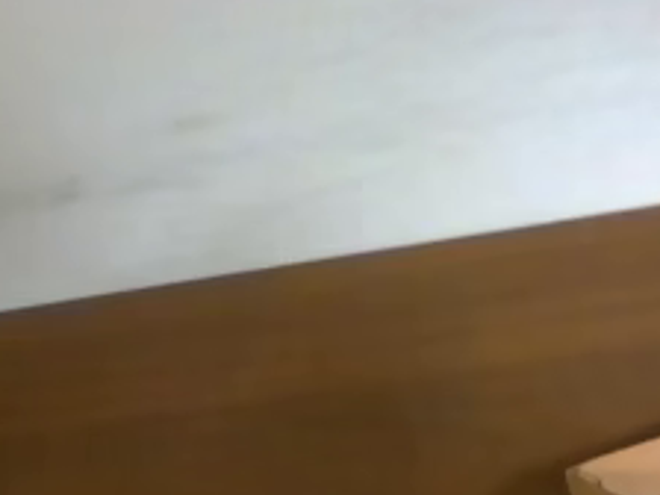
Q: What is the direct line distance between the surface at (434, 446) and the surface at (275, 54), in m? Just the number.
A: 0.319
Q: If I'm looking through this camera, how far away is the surface at (278, 142), in m? Just the number.
A: 0.796
Q: Distance between the surface at (278, 142) and the surface at (352, 293) please
(in m) Just the number.
A: 0.152
Q: From the viewpoint of this shot, is the surface at (275, 54) under 1 metre away? Yes or no?
A: yes
Q: Estimate the distance between the camera and the surface at (154, 331). (in m) Just the number.
A: 0.841
